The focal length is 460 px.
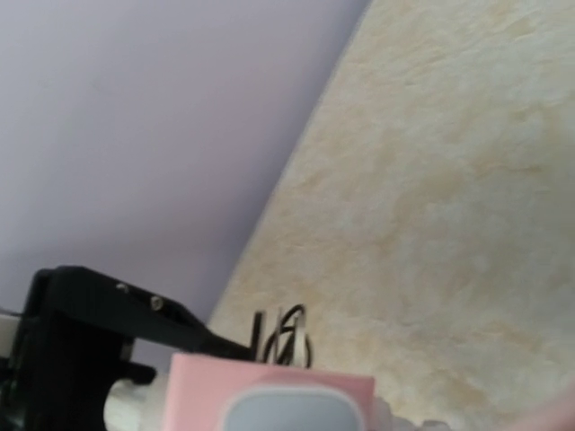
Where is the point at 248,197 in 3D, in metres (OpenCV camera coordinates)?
(-0.055, -0.030, 0.725)

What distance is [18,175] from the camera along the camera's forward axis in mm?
581

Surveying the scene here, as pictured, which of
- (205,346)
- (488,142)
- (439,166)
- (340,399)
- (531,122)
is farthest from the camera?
(439,166)

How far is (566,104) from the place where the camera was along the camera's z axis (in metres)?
0.330

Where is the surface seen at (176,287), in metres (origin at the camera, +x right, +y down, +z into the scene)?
(-0.167, 0.113, 0.702)

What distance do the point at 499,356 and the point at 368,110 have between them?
0.362m

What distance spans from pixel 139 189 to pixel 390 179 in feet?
1.209

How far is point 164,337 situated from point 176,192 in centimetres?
53.5

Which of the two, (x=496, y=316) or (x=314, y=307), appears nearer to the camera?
(x=496, y=316)

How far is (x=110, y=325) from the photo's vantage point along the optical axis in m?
0.166

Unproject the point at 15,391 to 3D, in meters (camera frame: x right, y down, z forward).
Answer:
(-0.111, 0.073, 0.168)

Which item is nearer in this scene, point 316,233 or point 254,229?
point 316,233

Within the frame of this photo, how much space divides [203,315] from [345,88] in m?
0.417

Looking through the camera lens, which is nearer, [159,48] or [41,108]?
[41,108]

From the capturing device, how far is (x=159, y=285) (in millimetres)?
690

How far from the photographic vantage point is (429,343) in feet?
1.169

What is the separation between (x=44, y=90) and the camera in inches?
22.66

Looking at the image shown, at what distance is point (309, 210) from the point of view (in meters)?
0.593

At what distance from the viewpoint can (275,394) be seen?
113mm

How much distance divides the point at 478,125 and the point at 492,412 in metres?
0.254

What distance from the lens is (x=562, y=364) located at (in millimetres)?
259

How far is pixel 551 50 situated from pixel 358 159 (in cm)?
25.0

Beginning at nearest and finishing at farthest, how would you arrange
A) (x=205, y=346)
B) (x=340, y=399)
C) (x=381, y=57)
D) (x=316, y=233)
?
(x=340, y=399), (x=205, y=346), (x=316, y=233), (x=381, y=57)
